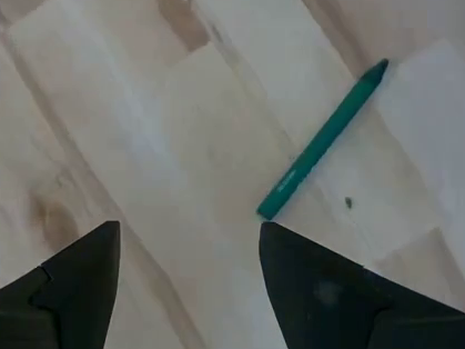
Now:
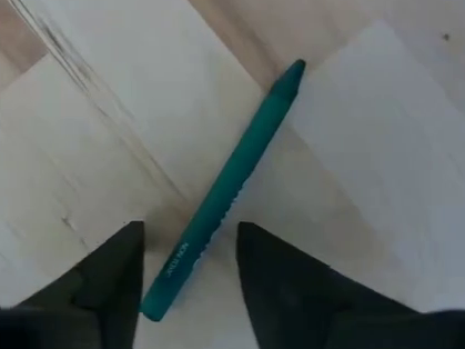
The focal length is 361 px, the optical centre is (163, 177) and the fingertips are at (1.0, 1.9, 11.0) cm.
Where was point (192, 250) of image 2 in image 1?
[297, 175]
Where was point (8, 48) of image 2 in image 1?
[184, 34]
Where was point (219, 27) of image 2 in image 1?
[329, 33]
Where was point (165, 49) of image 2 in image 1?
[289, 44]
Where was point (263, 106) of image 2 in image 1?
[354, 89]
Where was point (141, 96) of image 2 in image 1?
[270, 74]
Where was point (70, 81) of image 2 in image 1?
[223, 60]
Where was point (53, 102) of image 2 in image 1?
[211, 73]
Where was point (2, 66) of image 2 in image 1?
[179, 46]
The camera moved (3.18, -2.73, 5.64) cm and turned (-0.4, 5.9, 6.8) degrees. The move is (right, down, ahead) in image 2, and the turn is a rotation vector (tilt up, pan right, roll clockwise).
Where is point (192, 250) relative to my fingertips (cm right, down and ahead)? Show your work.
Same point in image 1: (297, 175)
Lens distortion: small
Corrected for the turn = (297, 175) rotated by (0.4, -5.9, -6.8) degrees = (255, 159)
Shift in y = 159 - 250 = -91 px
Pixels from centre = 159 - 177 = -18 px
Depth = (focal length * move down - pixels from centre * move ahead) / shift = (361 * (-2.73) - (-18) * 5.64) / (-91) = (-985.53 - (-101.52)) / (-91) = -884.01 / (-91) = 9.7 cm
Right of the camera = (x - centre x) * depth / focal length = (192 - 163) * 9.7 / 361 = 0.8 cm
Down from the camera = (y - centre y) * depth / focal length = (250 - 177) * 9.7 / 361 = 2.0 cm
Offset = (right, down, depth) - fingertips = (0.8, 2.0, 9.7) - (1.0, 1.9, 11.0) = (-0.2, 0.1, -1.3) cm
Would the fingertips close on that exact spot? yes
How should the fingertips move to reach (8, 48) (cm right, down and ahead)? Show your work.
Same point in image 1: (184, 34)
Lens distortion: small
Corrected for the turn = (184, 34) rotated by (0.4, -5.9, -6.8) degrees = (130, 32)
Shift in x = 130 - 8 = 122 px
Pixels from centre = 130 - 163 = -33 px
Depth = (focal length * move right - pixels from centre * move ahead) / shift = (361 * 3.18 - (-33) * 5.64) / 122 = (1147.98 - (-186.12)) / 122 = 1334.1 / 122 = 10.9 cm
Right of the camera = (x - centre x) * depth / focal length = (8 - 163) * 10.9 / 361 = -4.7 cm
Down from the camera = (y - centre y) * depth / focal length = (48 - 177) * 10.9 / 361 = -3.9 cm
Offset = (right, down, depth) - fingertips = (-4.7, -3.9, 10.9) - (1.0, 1.9, 11.0) = (-5.7, -5.8, -0.1) cm
Would the fingertips close on that exact spot? no
